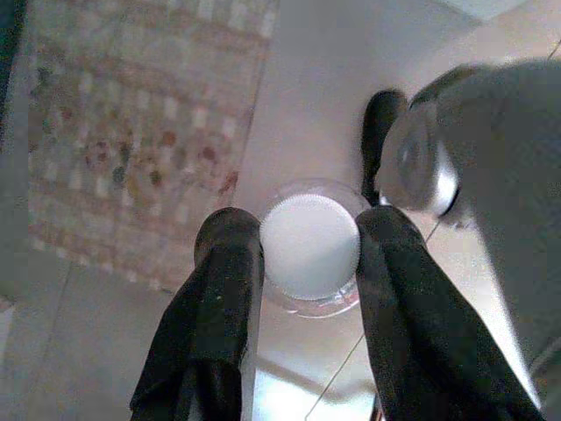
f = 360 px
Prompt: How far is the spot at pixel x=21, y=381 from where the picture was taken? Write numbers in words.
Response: eight hundred fifty-nine millimetres

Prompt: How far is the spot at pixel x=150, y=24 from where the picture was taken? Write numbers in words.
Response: five hundred seventy-three millimetres

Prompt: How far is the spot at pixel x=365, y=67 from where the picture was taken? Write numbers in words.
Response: five hundred forty-five millimetres

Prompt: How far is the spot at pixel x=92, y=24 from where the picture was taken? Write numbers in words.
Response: five hundred eighty-seven millimetres

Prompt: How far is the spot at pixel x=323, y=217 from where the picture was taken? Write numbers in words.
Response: ninety-two millimetres

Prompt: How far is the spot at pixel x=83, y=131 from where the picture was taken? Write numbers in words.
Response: six hundred forty-three millimetres

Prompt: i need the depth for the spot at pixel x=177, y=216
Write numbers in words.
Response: six hundred sixty-three millimetres

